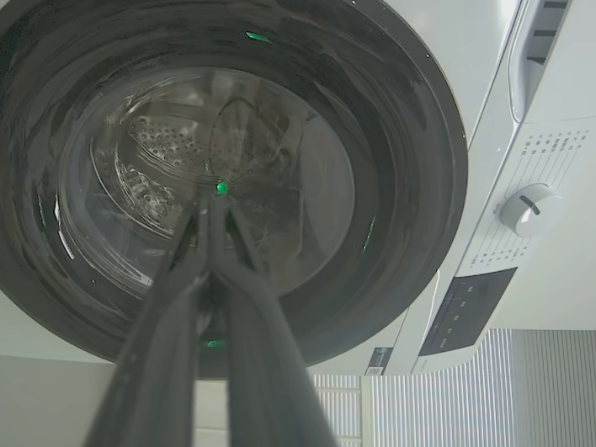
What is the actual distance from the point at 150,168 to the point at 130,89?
0.396 ft

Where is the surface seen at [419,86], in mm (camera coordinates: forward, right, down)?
(351, 98, -113)

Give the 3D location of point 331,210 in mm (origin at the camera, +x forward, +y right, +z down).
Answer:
(460, 34, -14)

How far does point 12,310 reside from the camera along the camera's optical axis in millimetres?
502

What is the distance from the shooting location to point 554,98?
42.8 centimetres

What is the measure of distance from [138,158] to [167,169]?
0.117 ft

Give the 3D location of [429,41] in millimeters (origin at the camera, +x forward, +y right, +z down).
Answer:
(354, 109, -151)

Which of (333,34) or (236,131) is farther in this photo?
(236,131)

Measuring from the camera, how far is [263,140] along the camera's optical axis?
1.408 ft

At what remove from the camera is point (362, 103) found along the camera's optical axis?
36.2 cm

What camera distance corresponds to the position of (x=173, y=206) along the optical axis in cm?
48.5

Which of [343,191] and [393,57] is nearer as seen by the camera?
[393,57]

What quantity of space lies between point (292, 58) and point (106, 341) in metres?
0.395

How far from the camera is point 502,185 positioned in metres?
0.482

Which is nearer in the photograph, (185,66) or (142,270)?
(185,66)

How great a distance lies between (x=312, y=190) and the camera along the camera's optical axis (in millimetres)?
457

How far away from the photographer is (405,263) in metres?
0.470

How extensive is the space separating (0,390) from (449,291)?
875 millimetres

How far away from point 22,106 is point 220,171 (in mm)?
211

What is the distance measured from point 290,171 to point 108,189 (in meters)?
0.206

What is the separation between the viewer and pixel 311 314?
0.510 m
